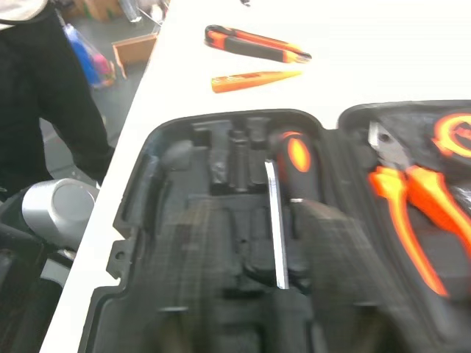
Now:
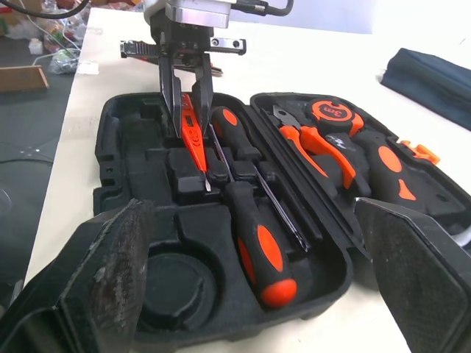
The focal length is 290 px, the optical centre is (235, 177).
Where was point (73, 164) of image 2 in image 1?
[110, 213]
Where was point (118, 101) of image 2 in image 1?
[164, 131]
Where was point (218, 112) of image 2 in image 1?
[285, 144]
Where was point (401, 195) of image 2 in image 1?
out of view
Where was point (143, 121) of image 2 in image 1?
[194, 152]
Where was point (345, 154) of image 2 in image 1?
out of view
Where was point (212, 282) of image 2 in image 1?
out of view
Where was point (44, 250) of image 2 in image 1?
[55, 340]
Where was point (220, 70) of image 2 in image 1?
[308, 56]
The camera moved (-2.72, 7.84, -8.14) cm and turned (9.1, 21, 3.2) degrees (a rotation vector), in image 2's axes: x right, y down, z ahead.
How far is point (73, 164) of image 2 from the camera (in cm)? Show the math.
In image 1: (110, 213)
Lens distortion: small
With the camera's turn undone = (110, 213) rotated by (-9.1, -21, -3.2) degrees = (-53, 293)
Disparity in y = 293 - 164 = 129 px
Pixels from centre = 293 - 177 = 116 px
Depth = (focal length × move down - pixels from centre × move ahead) / disparity = (290 × 7.84 - 116 × (-8.14)) / 129 = (2273.6 - (-944.24)) / 129 = 3217.84 / 129 = 24.9 cm
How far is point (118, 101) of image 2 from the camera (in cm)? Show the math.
In image 1: (164, 131)
Lens distortion: small
With the camera's turn undone = (164, 131) rotated by (-9.1, -21, -3.2) degrees = (34, 182)
Disparity in x = 34 - 118 = -84 px
Pixels from centre = 34 - 235 = -201 px
Depth = (focal length × move right - pixels from centre × move ahead) / disparity = (290 × (-2.72) - (-201) × (-8.14)) / (-84) = (-788.8 - 1636.14) / (-84) = -2424.94 / (-84) = 28.9 cm
